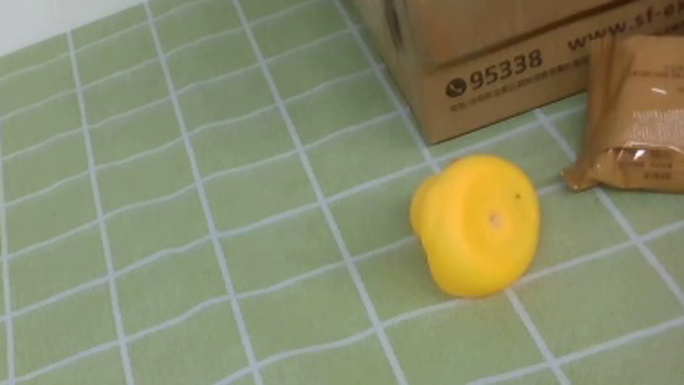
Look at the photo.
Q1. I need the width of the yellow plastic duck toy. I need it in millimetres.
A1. 42

